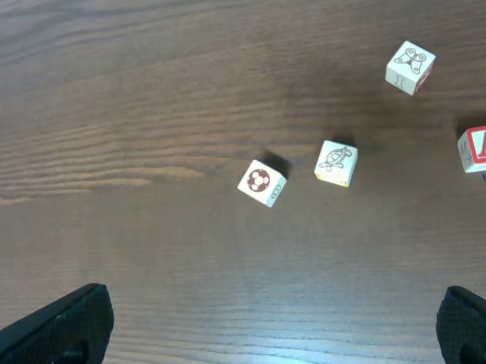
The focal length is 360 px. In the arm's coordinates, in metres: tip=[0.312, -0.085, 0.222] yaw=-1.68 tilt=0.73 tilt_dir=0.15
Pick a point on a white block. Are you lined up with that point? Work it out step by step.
White block: at (262, 183)
Spot straight below the gripper: (327, 278)
Offset right in the image ≈ -0.052 m
Offset up in the image ≈ 0.081 m
Image right, in the arm's axes = (cos(yaw), sin(yaw)) = (cos(-1.68), sin(-1.68)) = (-0.109, -0.994)
Image up, in the arm's axes = (-sin(yaw), cos(yaw)) = (0.994, -0.109)
Move = offset right × image right + offset up × image up = -0.052 × (-0.109, -0.994) + 0.081 × (0.994, -0.109) = (0.086, 0.043) m
Target = tip + move = (0.312, -0.085) + (0.086, 0.043) = (0.398, -0.042) m
Length of the move = √(0.086² + 0.043²) = 0.096 m
Lined up (within 0.02 m)? 0.096 ≥ 0.02, so no
